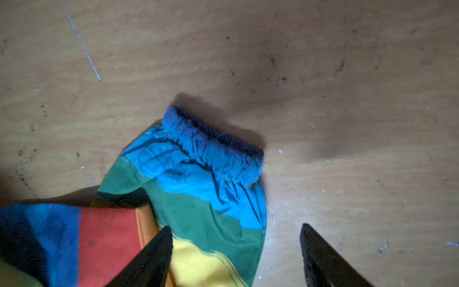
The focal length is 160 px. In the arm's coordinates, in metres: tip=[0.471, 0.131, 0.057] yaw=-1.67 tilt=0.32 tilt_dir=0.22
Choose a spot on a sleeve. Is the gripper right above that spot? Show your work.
Sleeve: pixel (206, 214)
Going straight down, the gripper lands at: (235, 204)
Gap right in the picture ≈ -0.026 m
Gap up in the picture ≈ -0.013 m
Picture right, in the arm's axes = (cos(yaw), sin(yaw)) = (cos(-1.67), sin(-1.67)) = (-0.099, -0.995)
Picture up, in the arm's axes = (-sin(yaw), cos(yaw)) = (0.995, -0.099)
Move = gap right · picture right + gap up · picture up = -0.026 · (-0.099, -0.995) + (-0.013) · (0.995, -0.099) = (-0.010, 0.027) m
Goal = tip + move = (0.471, 0.131) + (-0.010, 0.027) = (0.461, 0.158) m
Length of the move = √((-0.010)² + 0.027²) = 0.029 m
Lined up (within 0.02 m)? 0.029 ≥ 0.02, so no
